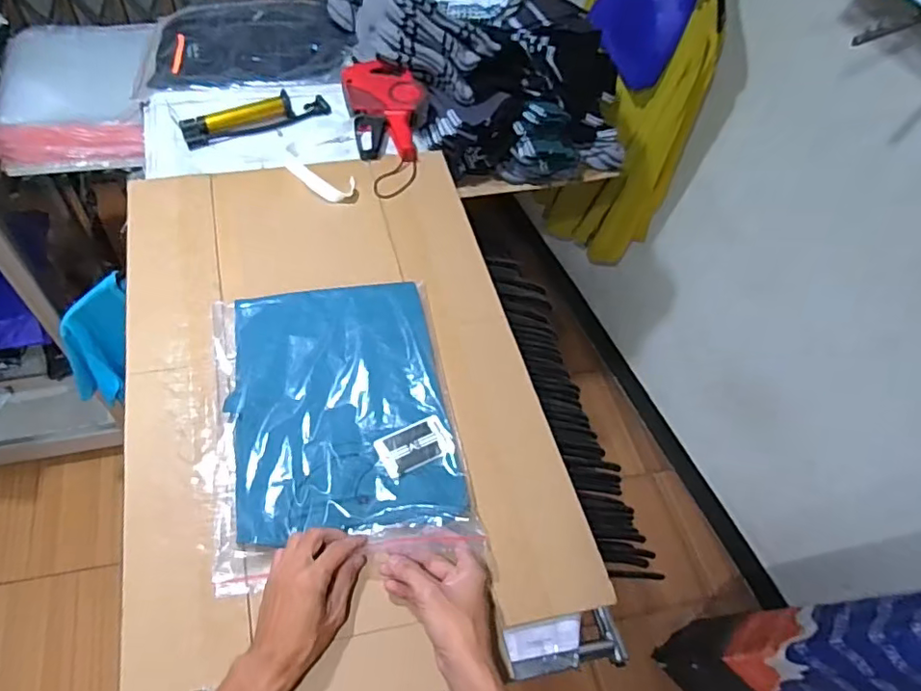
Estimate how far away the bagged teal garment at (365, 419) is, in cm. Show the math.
Edge pixels: (258, 297), (258, 591)
True size ≈ 35.5 cm
Apparent size = 591 - 297 = 294 px
Focal length ≈ 550 px
Depth = focal length * true size / apparent size = 550 * 35.5 / 294 = 66.4 cm
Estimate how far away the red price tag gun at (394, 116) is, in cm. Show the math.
Edge pixels: (356, 62), (395, 197)
True size ≈ 23.2 cm
Apparent size = sqrt((395 - 356)^2 + (197 - 62)^2) = 141 px
Depth = focal length * true size / apparent size = 550 * 23.2 / 141 = 90.5 cm
